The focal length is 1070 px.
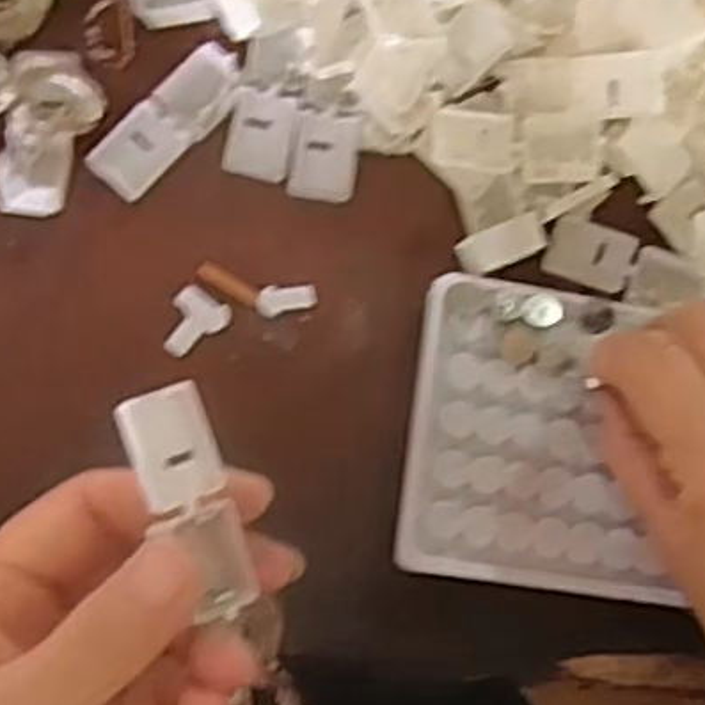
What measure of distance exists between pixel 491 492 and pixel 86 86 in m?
0.18

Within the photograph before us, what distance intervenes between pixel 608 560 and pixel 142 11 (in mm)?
234

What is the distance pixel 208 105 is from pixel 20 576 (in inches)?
6.81

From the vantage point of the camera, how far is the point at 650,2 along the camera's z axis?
12.89 inches

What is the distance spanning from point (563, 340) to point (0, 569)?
0.18 m

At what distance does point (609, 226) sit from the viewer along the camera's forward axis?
0.37 meters

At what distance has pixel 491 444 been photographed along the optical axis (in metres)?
0.34

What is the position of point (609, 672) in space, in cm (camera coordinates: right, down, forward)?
(8.4, 10.5, 33.9)

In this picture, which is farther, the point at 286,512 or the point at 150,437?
the point at 286,512

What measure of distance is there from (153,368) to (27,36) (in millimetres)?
115

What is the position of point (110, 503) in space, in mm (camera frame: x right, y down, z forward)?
(-59, 37, 265)

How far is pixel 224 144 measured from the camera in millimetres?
361

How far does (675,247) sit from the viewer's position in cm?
36.2

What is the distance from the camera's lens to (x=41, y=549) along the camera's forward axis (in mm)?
258

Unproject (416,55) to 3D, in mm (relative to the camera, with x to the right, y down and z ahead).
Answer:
(20, -92, 343)

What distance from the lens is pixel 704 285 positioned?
1.170ft

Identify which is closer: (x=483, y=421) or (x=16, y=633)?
(x=16, y=633)

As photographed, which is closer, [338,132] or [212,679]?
[212,679]

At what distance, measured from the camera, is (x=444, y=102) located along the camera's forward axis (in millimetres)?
359

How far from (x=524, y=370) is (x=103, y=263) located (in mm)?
139

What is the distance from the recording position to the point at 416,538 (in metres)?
0.33

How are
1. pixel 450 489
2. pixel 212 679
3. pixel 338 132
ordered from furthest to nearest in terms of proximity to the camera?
pixel 338 132 > pixel 450 489 > pixel 212 679

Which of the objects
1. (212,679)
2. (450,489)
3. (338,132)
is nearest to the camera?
(212,679)
